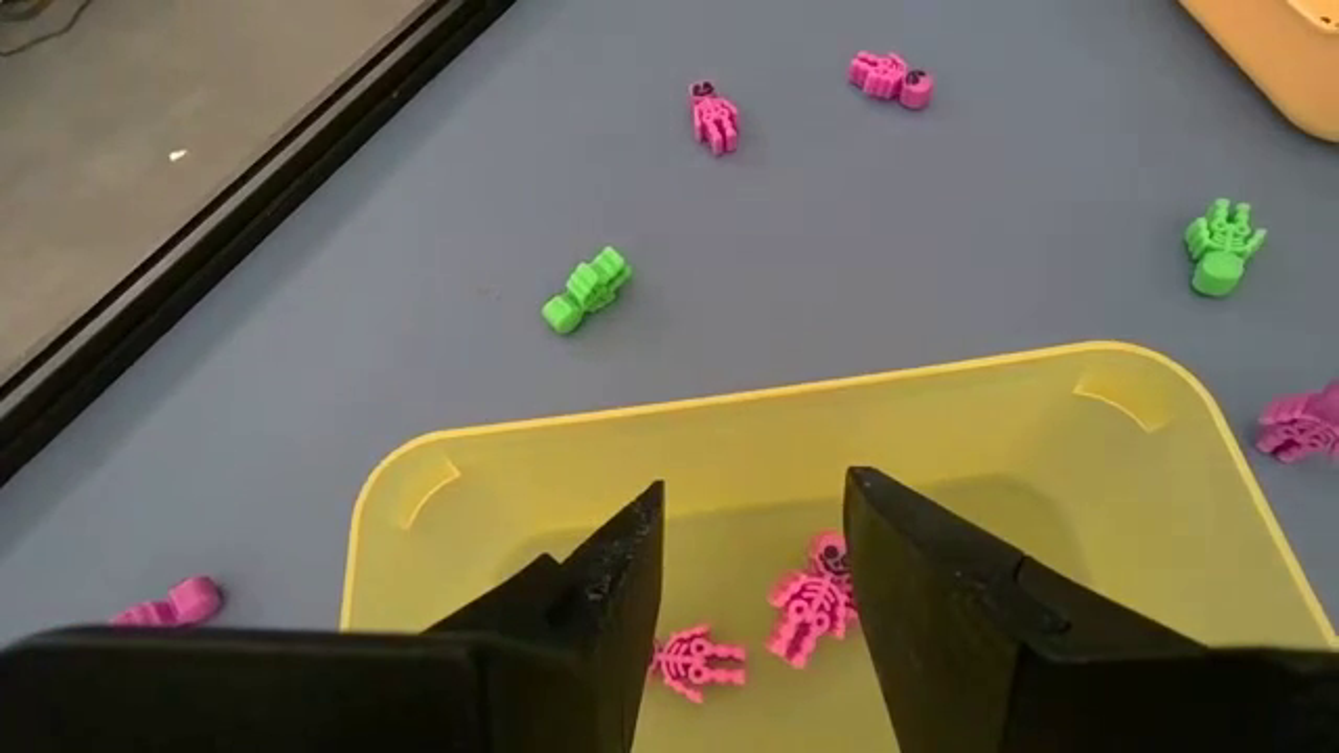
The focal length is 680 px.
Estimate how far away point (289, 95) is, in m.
1.561
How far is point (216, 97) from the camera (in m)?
1.598
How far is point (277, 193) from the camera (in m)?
0.285
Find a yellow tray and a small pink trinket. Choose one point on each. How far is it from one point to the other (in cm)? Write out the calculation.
Yellow tray: pixel (1068, 442), depth ≈ 17.4 cm
Small pink trinket: pixel (685, 655), depth ≈ 17.9 cm
Gap in the image plane ≈ 11.4 cm
Depth gap = 17.9 − 17.4 = 0.5 cm
Distance = √(gap in the image plane² + depth gap²) = √(11.4² + 0.5²) = 11.4 cm
